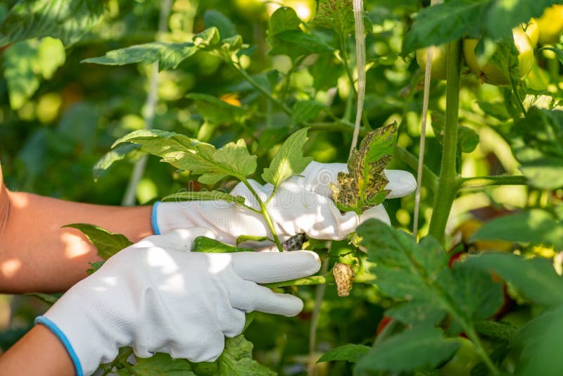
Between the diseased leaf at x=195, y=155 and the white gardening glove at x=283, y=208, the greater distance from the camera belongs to the white gardening glove.
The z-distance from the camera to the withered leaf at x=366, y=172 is 73.0 cm.
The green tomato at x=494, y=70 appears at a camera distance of 74.8 cm.
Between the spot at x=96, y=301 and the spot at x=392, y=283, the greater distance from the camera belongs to the spot at x=96, y=301.
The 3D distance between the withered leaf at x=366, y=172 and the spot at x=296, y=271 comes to 11.1 cm.
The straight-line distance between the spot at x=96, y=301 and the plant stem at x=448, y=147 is 31.3 cm.
